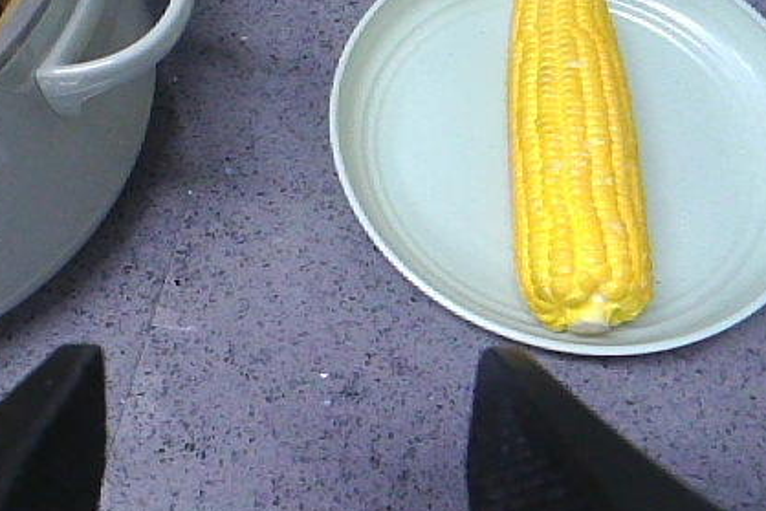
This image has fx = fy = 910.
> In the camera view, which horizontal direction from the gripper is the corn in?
right
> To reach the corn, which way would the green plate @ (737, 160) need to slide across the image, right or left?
left
